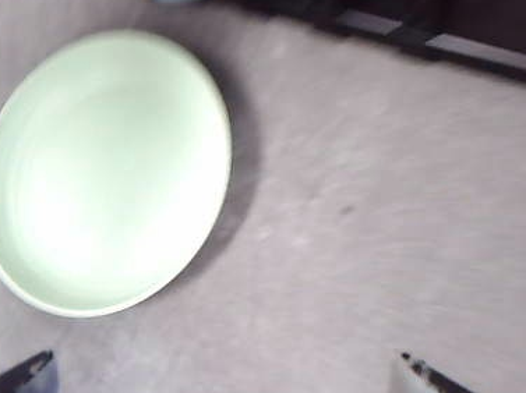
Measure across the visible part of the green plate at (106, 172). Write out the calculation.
True size ≈ 20.0 cm
Edge pixels: (29, 304), (178, 44)
Apparent size = sqrt((178 - 29)^2 + (304 - 44)^2) = 300 px
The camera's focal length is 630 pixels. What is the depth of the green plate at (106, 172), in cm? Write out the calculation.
Depth = focal length * true size / apparent size = 630 * 20.0 / 300 = 42.0 cm
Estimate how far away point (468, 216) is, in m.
0.35
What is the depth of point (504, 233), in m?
0.34
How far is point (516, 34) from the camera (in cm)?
35.5
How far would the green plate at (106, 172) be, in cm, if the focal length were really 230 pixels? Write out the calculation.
Depth = focal length * true size / apparent size = 230 * 20.0 / 300 = 15.3 cm
